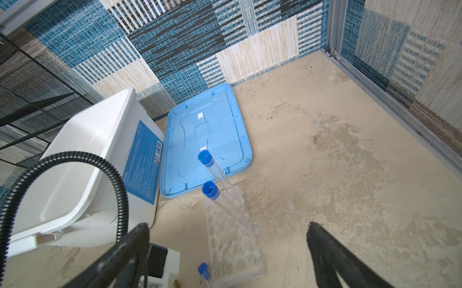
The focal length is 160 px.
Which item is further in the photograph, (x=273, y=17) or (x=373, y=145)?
(x=273, y=17)

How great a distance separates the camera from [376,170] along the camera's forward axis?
27.4 centimetres

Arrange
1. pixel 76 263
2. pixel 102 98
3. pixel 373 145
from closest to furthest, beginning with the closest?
pixel 373 145, pixel 76 263, pixel 102 98

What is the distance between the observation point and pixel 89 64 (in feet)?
1.645

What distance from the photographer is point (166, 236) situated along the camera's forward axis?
0.347 m

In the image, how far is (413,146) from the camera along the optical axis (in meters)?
0.273

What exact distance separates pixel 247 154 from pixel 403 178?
0.263 meters

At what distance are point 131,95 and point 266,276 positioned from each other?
44.4 centimetres

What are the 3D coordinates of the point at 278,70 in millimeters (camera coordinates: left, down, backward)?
(-160, -213, -518)

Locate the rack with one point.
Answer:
(232, 239)

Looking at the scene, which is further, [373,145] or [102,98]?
[102,98]

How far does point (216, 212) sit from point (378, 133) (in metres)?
0.340

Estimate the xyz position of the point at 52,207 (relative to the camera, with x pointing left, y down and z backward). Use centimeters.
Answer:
(39.3, 13.7, -36.2)

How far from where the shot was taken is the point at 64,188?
0.393m

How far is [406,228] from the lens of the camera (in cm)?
22.3

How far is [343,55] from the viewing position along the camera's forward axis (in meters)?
0.506

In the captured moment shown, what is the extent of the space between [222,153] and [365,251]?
298mm

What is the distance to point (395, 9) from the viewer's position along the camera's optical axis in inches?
12.33
